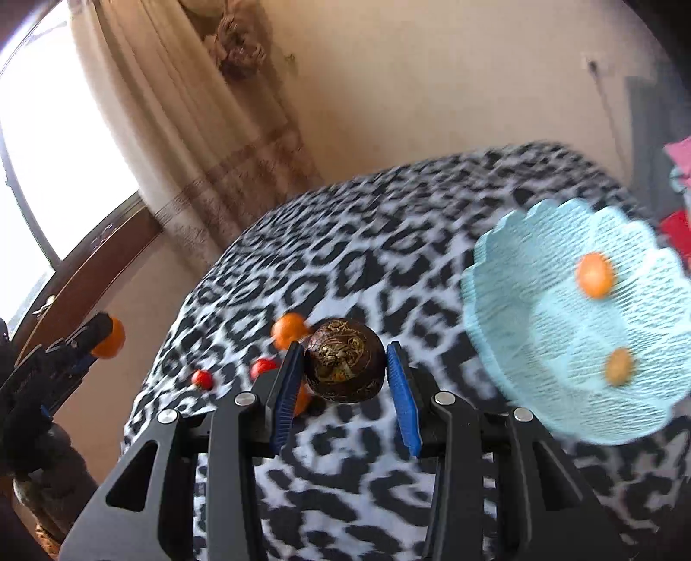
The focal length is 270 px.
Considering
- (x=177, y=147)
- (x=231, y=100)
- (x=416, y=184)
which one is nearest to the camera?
(x=416, y=184)

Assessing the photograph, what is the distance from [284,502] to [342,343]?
159 mm

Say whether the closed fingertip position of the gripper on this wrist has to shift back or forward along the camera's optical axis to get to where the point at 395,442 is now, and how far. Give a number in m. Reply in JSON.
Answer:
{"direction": "forward", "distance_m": 0.038}

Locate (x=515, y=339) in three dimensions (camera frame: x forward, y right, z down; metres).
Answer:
(0.171, 0.135, 0.044)

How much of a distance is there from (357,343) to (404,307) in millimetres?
149

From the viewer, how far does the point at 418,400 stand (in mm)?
77

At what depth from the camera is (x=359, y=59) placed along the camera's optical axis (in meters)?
0.847

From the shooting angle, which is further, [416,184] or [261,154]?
[261,154]

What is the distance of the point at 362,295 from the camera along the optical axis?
289 mm

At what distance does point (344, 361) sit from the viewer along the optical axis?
0.370 ft

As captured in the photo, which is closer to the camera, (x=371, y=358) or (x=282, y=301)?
(x=371, y=358)

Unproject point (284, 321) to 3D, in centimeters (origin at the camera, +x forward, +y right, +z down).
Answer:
(26.3, -5.9, 3.9)

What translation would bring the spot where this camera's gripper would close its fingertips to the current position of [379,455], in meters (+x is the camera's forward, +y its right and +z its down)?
(0.036, 0.026, 0.091)

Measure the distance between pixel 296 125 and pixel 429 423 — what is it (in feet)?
4.687

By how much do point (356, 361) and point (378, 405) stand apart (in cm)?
10.8

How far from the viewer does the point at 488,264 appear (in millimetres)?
190

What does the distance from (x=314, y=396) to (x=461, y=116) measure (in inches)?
46.08

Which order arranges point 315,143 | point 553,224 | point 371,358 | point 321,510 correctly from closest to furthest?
1. point 371,358
2. point 321,510
3. point 553,224
4. point 315,143

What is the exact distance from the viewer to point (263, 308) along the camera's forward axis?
1.137 ft

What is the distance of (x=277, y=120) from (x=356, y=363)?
4.460 feet

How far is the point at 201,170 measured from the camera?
702 millimetres

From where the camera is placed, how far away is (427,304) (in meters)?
0.245

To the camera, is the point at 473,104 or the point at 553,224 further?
the point at 473,104

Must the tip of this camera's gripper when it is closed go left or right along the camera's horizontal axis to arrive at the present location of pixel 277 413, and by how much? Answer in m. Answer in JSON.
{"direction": "left", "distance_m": 0.021}

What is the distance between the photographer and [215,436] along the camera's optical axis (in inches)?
2.19

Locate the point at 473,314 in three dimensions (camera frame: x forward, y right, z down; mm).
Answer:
(156, 84, 21)

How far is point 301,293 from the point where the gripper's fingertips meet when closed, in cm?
21.4
